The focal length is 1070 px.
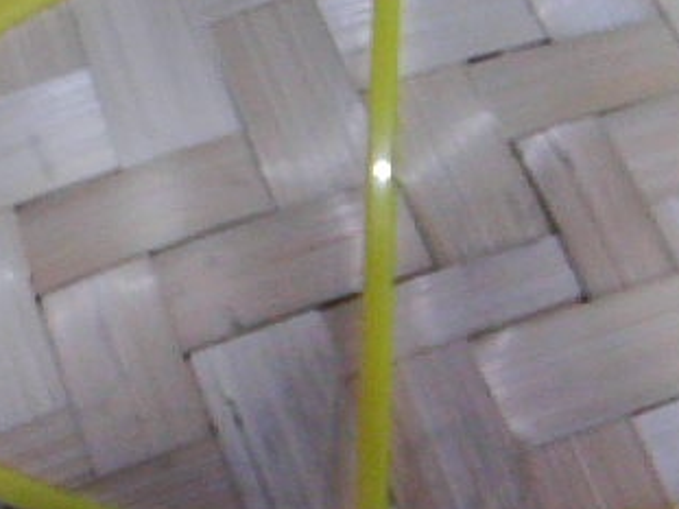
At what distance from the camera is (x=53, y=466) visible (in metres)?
0.133

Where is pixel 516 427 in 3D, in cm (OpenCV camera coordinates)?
(2.2, 2.2, 13.4)

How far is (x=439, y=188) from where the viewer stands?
146mm

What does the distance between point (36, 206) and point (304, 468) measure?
52 millimetres

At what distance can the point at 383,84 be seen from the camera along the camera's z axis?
0.151 meters

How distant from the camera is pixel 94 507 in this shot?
0.426ft

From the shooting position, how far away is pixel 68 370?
0.138 metres

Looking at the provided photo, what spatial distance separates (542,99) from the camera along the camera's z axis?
0.502 ft

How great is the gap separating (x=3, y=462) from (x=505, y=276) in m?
0.068

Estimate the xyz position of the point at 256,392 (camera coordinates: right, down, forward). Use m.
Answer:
(-0.011, 0.017, 0.135)

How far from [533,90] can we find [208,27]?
4.7 centimetres

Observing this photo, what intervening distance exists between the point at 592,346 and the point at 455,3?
0.055 m

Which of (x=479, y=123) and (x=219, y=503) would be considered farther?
(x=479, y=123)

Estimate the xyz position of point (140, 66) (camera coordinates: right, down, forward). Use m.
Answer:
(-0.028, -0.027, 0.156)

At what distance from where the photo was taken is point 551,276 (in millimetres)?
141

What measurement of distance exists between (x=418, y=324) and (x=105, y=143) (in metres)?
0.051

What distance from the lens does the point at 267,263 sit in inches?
5.58

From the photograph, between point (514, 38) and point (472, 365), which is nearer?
point (472, 365)

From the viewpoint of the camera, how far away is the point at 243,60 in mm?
155
